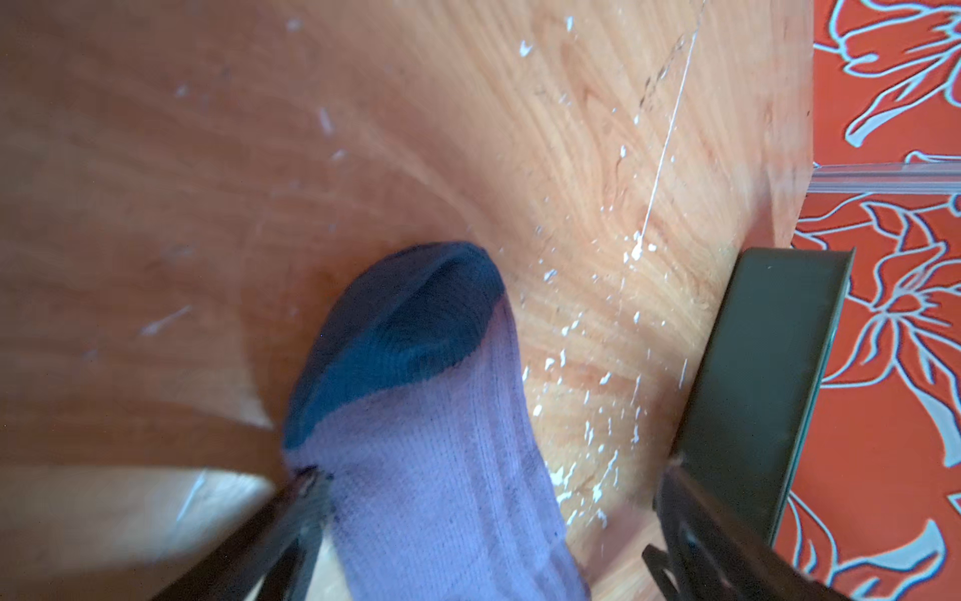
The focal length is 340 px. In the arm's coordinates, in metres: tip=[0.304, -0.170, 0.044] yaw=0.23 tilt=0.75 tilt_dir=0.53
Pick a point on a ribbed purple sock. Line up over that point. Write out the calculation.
Ribbed purple sock: pixel (448, 522)
Spot straight below the gripper: (426, 430)
Gap right in the image ≈ 0.007 m
Gap up in the image ≈ -0.041 m
Image right, in the arm's axes = (cos(yaw), sin(yaw)) = (cos(0.23), sin(0.23)) = (0.974, 0.228)
Image up, in the arm's axes = (-sin(yaw), cos(yaw)) = (-0.228, 0.974)
Move = gap right × image right + gap up × image up = 0.007 × (0.974, 0.228) + (-0.041) × (-0.228, 0.974) = (0.016, -0.038) m
Target = tip + move = (0.304, -0.170) + (0.016, -0.038) = (0.320, -0.208) m
Length of the move = √(0.016² + (-0.038)²) = 0.041 m
Lined up already (within 0.02 m)? 0.041 ≥ 0.02, so no
